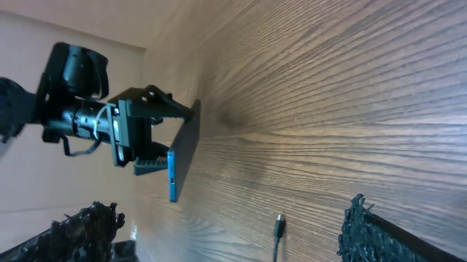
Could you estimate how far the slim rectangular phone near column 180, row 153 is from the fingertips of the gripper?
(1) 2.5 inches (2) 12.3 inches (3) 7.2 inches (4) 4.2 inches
3
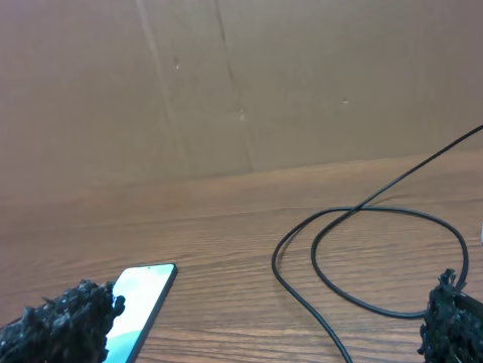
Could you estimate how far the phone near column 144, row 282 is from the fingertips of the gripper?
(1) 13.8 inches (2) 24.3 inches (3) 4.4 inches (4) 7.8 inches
1
